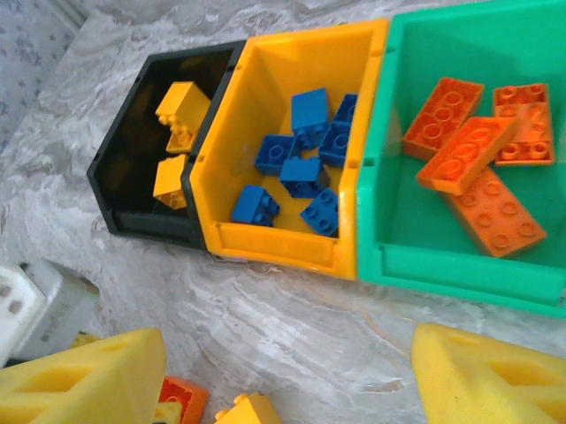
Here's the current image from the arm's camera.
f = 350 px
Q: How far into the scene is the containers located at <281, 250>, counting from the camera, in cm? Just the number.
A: 24.3
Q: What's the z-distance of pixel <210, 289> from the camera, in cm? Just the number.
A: 29.8
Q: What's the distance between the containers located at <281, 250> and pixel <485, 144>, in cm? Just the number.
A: 15.2
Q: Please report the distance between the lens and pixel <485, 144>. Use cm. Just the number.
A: 22.2
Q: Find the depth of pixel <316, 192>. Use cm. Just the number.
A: 28.1
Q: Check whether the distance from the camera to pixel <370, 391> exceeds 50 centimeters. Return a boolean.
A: False
